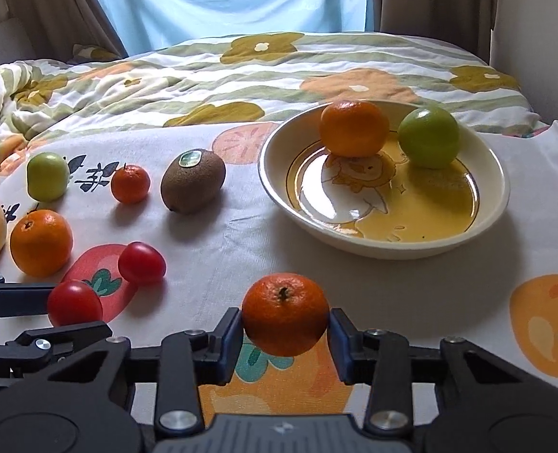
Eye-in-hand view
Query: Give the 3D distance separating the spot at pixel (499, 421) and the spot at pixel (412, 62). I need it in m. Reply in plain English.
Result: Straight-line distance, the spot at pixel (499, 421) to the spot at pixel (412, 62): 1.095 m.
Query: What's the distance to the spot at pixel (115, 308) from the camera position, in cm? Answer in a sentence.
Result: Seen from the camera, the spot at pixel (115, 308) lies at a depth of 22.9 cm.
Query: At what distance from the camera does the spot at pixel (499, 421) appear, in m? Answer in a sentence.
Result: The estimated depth of the spot at pixel (499, 421) from the camera is 0.049 m.
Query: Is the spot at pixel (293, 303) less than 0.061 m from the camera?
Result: no
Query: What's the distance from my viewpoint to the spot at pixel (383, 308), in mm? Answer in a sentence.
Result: The spot at pixel (383, 308) sits 210 mm from the camera.
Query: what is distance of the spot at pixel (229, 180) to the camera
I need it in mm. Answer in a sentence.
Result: The spot at pixel (229, 180) appears at a camera distance of 318 mm.
